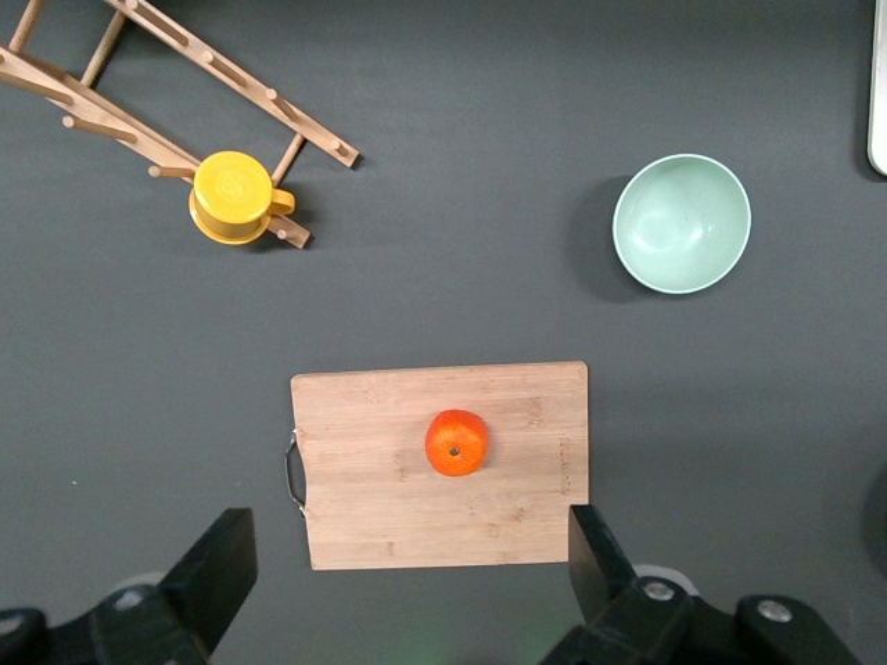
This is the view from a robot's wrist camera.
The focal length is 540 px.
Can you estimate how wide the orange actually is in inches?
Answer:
2.5 inches
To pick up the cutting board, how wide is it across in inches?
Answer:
12.8 inches
